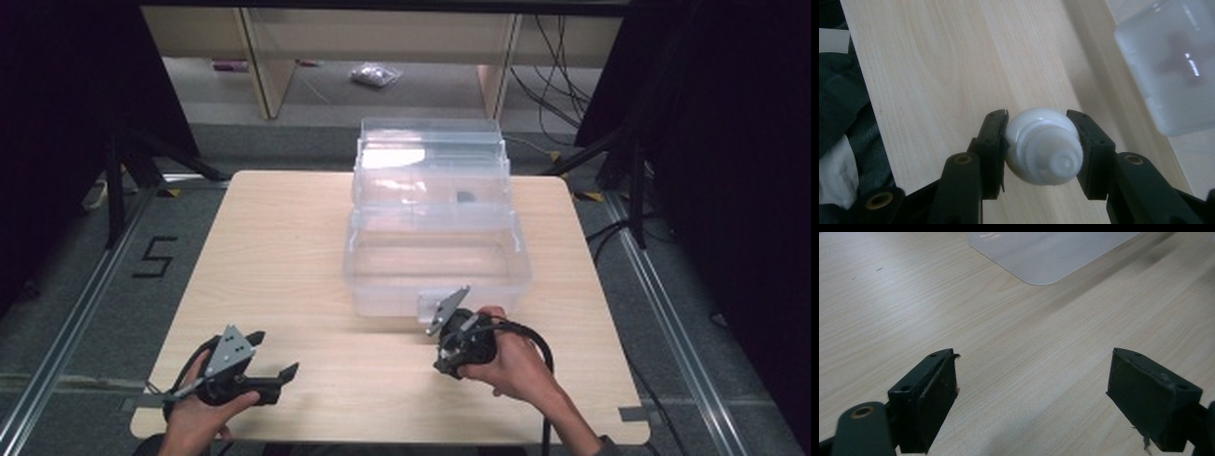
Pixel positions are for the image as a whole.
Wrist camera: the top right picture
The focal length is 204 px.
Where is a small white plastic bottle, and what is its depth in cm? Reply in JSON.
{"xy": [1042, 140], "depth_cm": 7.5}
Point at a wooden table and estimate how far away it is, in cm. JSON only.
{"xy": [959, 70], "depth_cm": 16.4}
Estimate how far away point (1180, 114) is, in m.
0.105
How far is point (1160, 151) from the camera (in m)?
0.163
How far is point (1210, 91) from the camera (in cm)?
9.6
